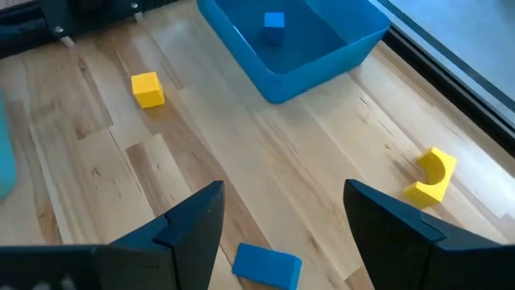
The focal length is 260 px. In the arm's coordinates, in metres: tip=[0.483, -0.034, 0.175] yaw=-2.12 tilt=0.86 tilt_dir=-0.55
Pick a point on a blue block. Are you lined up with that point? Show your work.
Blue block: pixel (269, 267)
Going straight down, the gripper lands at: (271, 247)
Offset right in the image ≈ -0.004 m
Offset up in the image ≈ -0.019 m
Image right, in the arm's axes = (cos(yaw), sin(yaw)) = (cos(-2.12), sin(-2.12)) = (-0.522, -0.853)
Image up, in the arm's axes = (-sin(yaw), cos(yaw)) = (0.853, -0.522)
Move = offset right × image right + offset up × image up = -0.004 × (-0.522, -0.853) + (-0.019) × (0.853, -0.522) = (-0.014, 0.013) m
New position = tip + move = (0.483, -0.034) + (-0.014, 0.013) = (0.469, -0.021) m
Length of the move = √((-0.014)² + 0.013²) = 0.019 m
Lined up (within 0.02 m)? 0.019 < 0.02, so yes
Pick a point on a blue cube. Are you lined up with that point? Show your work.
Blue cube: pixel (274, 17)
Going straight down, the gripper lands at: (271, 247)
Offset right in the image ≈ 0.006 m
Offset up in the image ≈ 0.305 m
Image right, in the arm's axes = (cos(yaw), sin(yaw)) = (cos(-2.12), sin(-2.12)) = (-0.522, -0.853)
Image up, in the arm's axes = (-sin(yaw), cos(yaw)) = (0.853, -0.522)
Move = offset right × image right + offset up × image up = 0.006 × (-0.522, -0.853) + 0.305 × (0.853, -0.522) = (0.257, -0.164) m
New position = tip + move = (0.483, -0.034) + (0.257, -0.164) = (0.740, -0.198) m
Length of the move = √(0.257² + (-0.164)²) = 0.305 m
Lined up (within 0.02 m)? 0.305 ≥ 0.02, so no
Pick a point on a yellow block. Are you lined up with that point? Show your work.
Yellow block: pixel (147, 88)
Going straight down, the gripper lands at: (271, 247)
Offset right in the image ≈ -0.150 m
Offset up in the image ≈ 0.173 m
Image right, in the arm's axes = (cos(yaw), sin(yaw)) = (cos(-2.12), sin(-2.12)) = (-0.522, -0.853)
Image up, in the arm's axes = (-sin(yaw), cos(yaw)) = (0.853, -0.522)
Move = offset right × image right + offset up × image up = -0.150 × (-0.522, -0.853) + 0.173 × (0.853, -0.522) = (0.226, 0.038) m
New position = tip + move = (0.483, -0.034) + (0.226, 0.038) = (0.709, 0.004) m
Length of the move = √(0.226² + 0.038²) = 0.229 m
Lined up (within 0.02 m)? 0.229 ≥ 0.02, so no
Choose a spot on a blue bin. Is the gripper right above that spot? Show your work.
Blue bin: pixel (336, 28)
Going straight down, the gripper lands at: (271, 247)
Offset right in the image ≈ 0.105 m
Offset up in the image ≈ 0.322 m
Image right, in the arm's axes = (cos(yaw), sin(yaw)) = (cos(-2.12), sin(-2.12)) = (-0.522, -0.853)
Image up, in the arm's axes = (-sin(yaw), cos(yaw)) = (0.853, -0.522)
Move = offset right × image right + offset up × image up = 0.105 × (-0.522, -0.853) + 0.322 × (0.853, -0.522) = (0.220, -0.258) m
New position = tip + move = (0.483, -0.034) + (0.220, -0.258) = (0.703, -0.292) m
Length of the move = √(0.220² + (-0.258)²) = 0.339 m
Lined up (within 0.02 m)? 0.339 ≥ 0.02, so no
